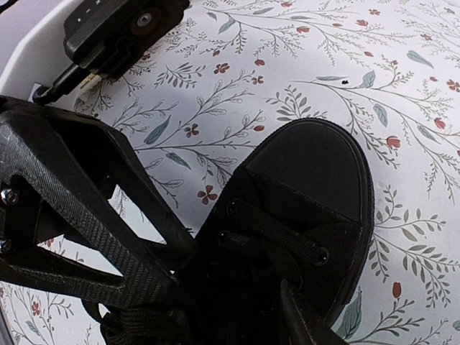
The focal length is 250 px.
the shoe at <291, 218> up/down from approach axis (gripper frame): Up: 0.02 m.
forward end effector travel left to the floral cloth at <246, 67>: 0.18 m.
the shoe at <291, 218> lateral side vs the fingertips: Right.
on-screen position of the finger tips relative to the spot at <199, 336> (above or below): Above.
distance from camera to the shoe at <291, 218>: 0.11 m.
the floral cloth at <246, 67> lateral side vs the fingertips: Right.
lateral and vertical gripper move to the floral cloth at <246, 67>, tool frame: Right: 0.01 m and up: 0.08 m.
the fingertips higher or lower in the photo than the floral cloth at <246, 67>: Lower.
